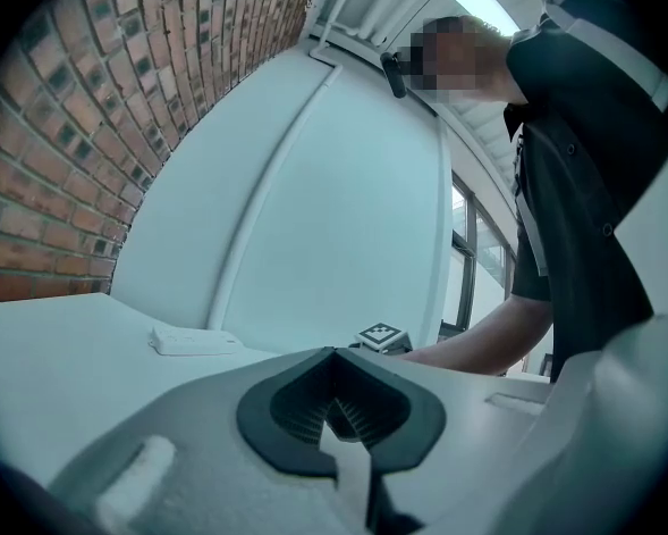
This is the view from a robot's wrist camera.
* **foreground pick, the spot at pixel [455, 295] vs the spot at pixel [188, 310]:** the spot at pixel [188, 310]
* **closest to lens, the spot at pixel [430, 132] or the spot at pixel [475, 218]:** the spot at pixel [430, 132]
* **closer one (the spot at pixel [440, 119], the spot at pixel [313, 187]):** the spot at pixel [313, 187]
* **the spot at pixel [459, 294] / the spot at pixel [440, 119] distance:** 168.1 cm
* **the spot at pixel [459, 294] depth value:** 150.6 cm
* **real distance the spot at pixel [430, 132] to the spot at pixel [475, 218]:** 119.1 cm
